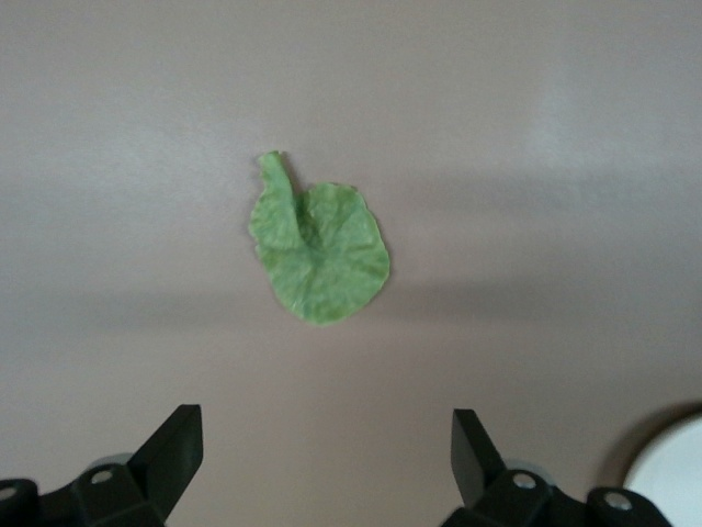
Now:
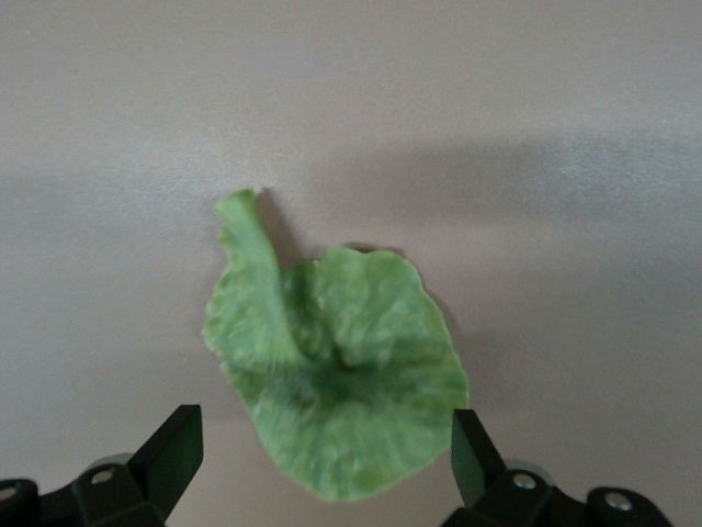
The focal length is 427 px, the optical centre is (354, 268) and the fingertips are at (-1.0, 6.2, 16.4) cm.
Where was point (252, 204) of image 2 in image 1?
[278, 159]
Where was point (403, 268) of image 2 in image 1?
[355, 196]
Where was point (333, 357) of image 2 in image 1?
[318, 244]
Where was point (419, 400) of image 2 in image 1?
[363, 268]
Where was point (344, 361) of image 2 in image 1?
[324, 246]
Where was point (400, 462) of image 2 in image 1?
[352, 303]
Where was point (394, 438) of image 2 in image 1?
[349, 290]
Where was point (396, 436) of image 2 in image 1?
[350, 288]
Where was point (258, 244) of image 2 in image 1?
[282, 178]
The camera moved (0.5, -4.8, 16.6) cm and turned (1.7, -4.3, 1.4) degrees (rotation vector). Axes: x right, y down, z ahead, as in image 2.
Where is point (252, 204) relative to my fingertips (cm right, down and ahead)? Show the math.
Same point in image 1: (278, 159)
Lens distortion: small
With the camera's turn undone = (278, 159) rotated by (-1.7, 4.3, -1.4) degrees = (309, 175)
Disparity in x = 309 - 252 = 57 px
Pixels from centre = 309 - 354 = -45 px
Depth = (focal length × move right - pixels from centre × move ahead) / disparity = (427 × 0.5 - (-45) × 16.6) / 57 = (213.5 - (-747)) / 57 = 960.5 / 57 = 16.9 cm
Right of the camera = (x - centre x) × depth / focal length = (252 - 354) × 16.9 / 427 = -4.0 cm
Down from the camera = (y - centre y) × depth / focal length = (204 - 268) × 16.9 / 427 = -2.5 cm
Offset = (right, down, depth) - fingertips = (-4.0, -2.5, 16.9) - (-1.0, 6.2, 16.4) = (-3.0, -8.7, 0.5) cm
Between the fingers? no
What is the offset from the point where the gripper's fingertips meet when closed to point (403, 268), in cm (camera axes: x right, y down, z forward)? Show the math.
Same point in image 1: (355, 196)
Lens distortion: small
With the camera's turn undone = (355, 196) rotated by (-1.7, 4.3, -1.4) degrees = (385, 208)
Disparity in y = 208 - 268 = -60 px
Pixels from centre = 208 - 268 = -60 px
Depth = (focal length × move down - pixels from centre × move ahead) / disparity = (427 × (-4.8) - (-60) × 16.6) / (-60) = (-2049.6 - (-996)) / (-60) = -1053.6 / (-60) = 17.6 cm
Right of the camera = (x - centre x) × depth / focal length = (403 - 354) × 17.6 / 427 = 2.0 cm
Down from the camera = (y - centre y) × depth / focal length = (268 - 268) × 17.6 / 427 = 0.0 cm
Offset = (right, down, depth) - fingertips = (2.0, 0.0, 17.6) - (-1.0, 6.2, 16.4) = (3.0, -6.2, 1.2) cm
Between the fingers? no
